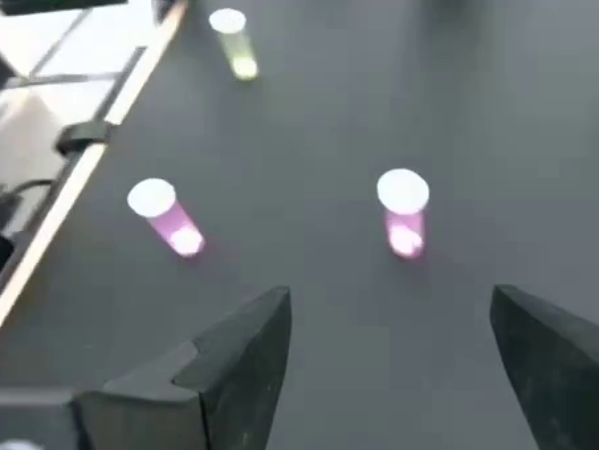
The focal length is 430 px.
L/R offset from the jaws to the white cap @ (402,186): Right by 2.0 centimeters
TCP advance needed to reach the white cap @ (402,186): 15.0 centimeters
